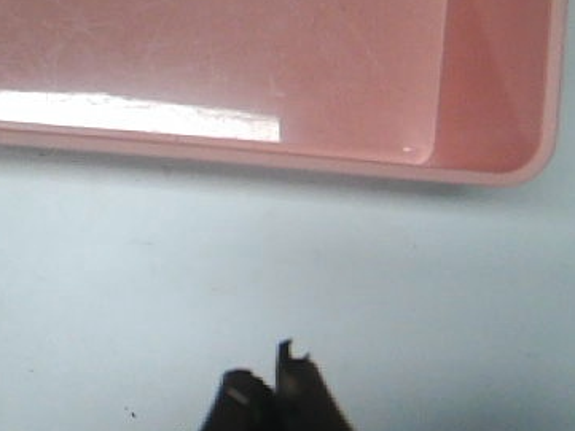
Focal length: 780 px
Input: Is pixel 16,38 nearer the camera than pixel 206,153 is? (yes/no)
Output: no
Input: Is pixel 402,172 nearer the camera than pixel 542,250, or is it the reverse?
Output: pixel 402,172
Input: I'd like to know the distance between pixel 16,38 and pixel 206,153. In cm, please. A rough figure will do.
Output: 14 cm
Input: Say how far pixel 402,172 is from pixel 344,331. In cm, please. A rough figure will do.
Output: 12 cm
Input: For the log: distance between pixel 426,62 and pixel 284,7? In cm, please. A rough figure will do.
Output: 6 cm
Input: More than 10 cm between the camera and pixel 426,62? (yes/no)
Output: yes
Input: Depth reading at pixel 344,331? In cm, please. A rough figure will do.
Output: 32 cm
Input: What's the z-distance of pixel 284,7 from the camera? In cm, please. A rough figure will do.
Output: 32 cm
